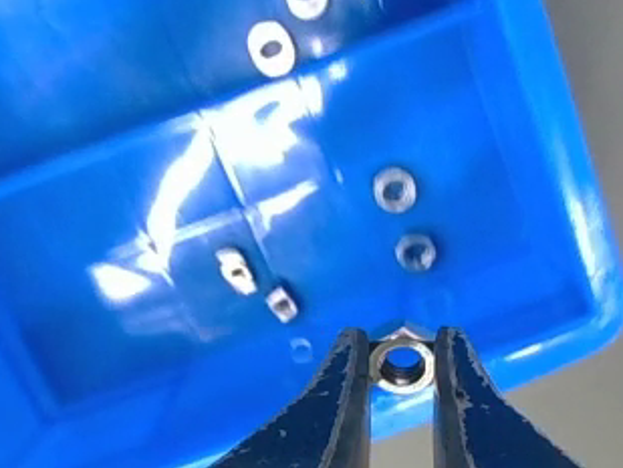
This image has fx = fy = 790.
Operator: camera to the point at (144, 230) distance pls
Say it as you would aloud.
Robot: Twenty-eight centimetres
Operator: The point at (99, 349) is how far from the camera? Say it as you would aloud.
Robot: Twenty-nine centimetres
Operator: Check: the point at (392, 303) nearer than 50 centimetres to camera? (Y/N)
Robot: Y
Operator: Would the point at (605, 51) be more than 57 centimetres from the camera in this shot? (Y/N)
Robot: N
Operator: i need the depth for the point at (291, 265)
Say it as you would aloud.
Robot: Twenty-eight centimetres
